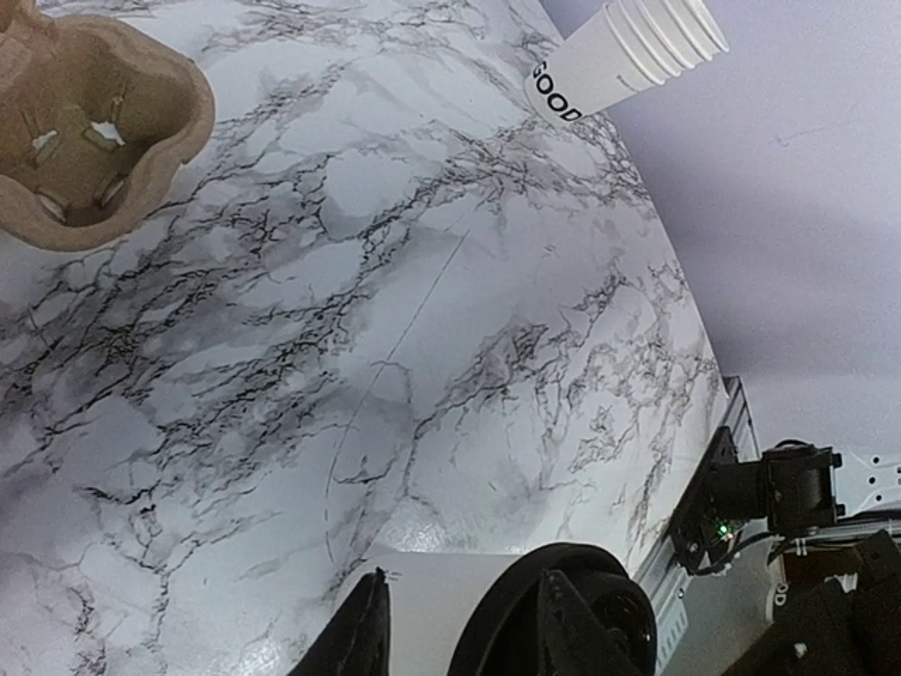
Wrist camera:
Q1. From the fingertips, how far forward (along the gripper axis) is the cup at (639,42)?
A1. Roughly 0.313 meters ahead of the tips.

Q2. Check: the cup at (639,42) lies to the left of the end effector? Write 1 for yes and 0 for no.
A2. 0

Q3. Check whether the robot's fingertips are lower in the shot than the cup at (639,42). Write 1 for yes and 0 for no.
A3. 1.

